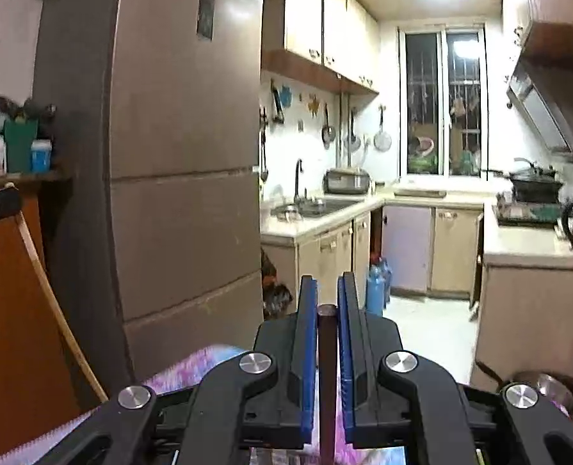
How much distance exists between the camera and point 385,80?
3179 millimetres

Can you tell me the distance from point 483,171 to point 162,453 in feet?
11.402

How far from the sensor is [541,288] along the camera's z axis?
1.246 metres

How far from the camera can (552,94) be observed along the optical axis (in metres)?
1.548

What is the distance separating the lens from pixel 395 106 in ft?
10.514

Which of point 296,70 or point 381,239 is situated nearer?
point 296,70

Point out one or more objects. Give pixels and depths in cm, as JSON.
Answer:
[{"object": "refrigerator", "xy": [173, 129], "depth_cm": 95.3}]

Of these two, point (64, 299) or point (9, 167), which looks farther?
point (64, 299)

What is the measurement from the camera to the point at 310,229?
72.93 inches

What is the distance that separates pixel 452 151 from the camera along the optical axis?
3.171 meters

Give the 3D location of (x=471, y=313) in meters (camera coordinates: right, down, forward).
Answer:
(1.306, 0.617, 2.582)

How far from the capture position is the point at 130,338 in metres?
0.913

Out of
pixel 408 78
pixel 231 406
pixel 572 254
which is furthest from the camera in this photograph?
pixel 408 78

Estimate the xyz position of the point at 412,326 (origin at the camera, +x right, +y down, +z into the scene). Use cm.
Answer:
(82.6, 64.6, 250.2)

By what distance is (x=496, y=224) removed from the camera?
70.48 inches

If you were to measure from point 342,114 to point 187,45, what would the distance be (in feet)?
8.461

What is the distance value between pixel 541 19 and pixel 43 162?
167.5 cm

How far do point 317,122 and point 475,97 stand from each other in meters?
1.399
